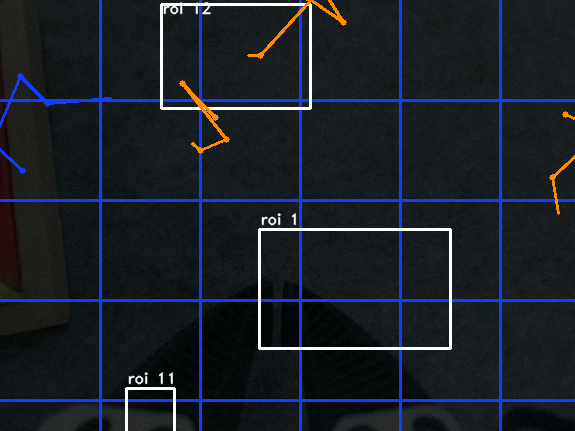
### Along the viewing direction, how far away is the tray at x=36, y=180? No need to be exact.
Looks like 13 centimetres.

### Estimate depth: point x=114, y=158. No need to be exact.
Somewhere near 14 centimetres.

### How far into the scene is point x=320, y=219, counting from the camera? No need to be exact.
It's about 14 centimetres away.

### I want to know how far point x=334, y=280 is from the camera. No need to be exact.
It's roughly 13 centimetres from the lens.

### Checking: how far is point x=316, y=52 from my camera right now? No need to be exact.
Maybe 14 centimetres.

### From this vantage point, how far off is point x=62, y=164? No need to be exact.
Approximately 14 centimetres.

